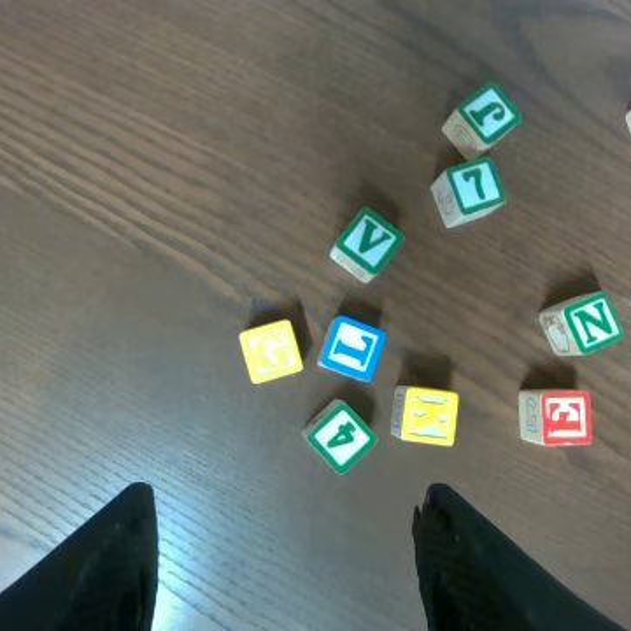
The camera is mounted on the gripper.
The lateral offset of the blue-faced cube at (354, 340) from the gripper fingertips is 4cm right.
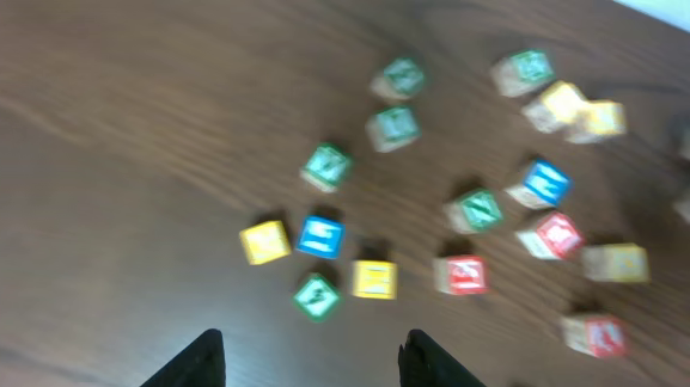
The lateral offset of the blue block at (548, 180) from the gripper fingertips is 21cm right.
